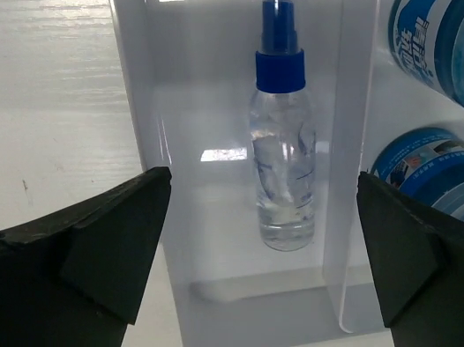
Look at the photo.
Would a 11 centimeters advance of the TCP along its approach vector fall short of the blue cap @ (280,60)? No
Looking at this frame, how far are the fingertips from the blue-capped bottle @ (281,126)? 3.1 centimeters
